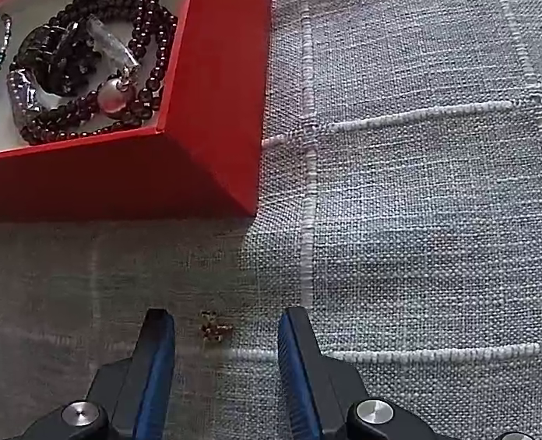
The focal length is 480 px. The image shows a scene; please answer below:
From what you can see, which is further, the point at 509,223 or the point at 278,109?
the point at 278,109

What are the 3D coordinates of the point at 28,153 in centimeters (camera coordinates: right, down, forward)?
(-6.1, -1.7, 11.0)

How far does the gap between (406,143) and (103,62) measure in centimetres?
9.4

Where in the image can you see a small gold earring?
[214, 329]

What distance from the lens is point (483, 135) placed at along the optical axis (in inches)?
5.12

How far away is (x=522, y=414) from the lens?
106 millimetres

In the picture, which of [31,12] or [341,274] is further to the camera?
[31,12]

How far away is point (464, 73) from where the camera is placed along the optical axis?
137 mm

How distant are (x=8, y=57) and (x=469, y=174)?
0.165m

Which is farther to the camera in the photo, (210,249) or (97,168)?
(210,249)

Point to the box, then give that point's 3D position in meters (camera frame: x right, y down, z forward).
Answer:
(86, 96), at (-0.055, -0.037, 0.133)

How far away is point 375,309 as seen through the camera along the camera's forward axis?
12.7 cm

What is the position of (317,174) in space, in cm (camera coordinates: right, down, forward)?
(1.4, -1.3, 14.5)

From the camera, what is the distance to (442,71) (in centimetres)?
13.9

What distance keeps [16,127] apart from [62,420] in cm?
10.7

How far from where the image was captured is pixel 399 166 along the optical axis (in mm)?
137

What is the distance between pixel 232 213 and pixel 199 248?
0.015 m

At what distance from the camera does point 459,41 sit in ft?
0.462

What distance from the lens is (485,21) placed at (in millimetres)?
139
